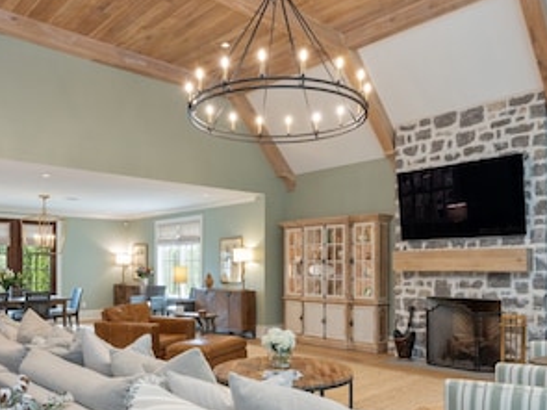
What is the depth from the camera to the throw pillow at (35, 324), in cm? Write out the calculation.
Opposite edges: (21, 318), (48, 336)
True span across the view ≈ 22.6 cm
Span in pixels = √((48 − 21)² + (336 − 318)²) = 32 px
Focal length ≈ 490 px
Depth = focal length × true span / span in pixels = 490 × 22.6 / 32 = 346.1 cm
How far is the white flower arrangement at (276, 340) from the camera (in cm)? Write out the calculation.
Opposite edges: (261, 340), (295, 340)
True span across the view ≈ 27.2 cm
Span in pixels = 295 − 261 = 34 px
Depth = focal length × true span / span in pixels = 490 × 27.2 / 34 = 392.0 cm
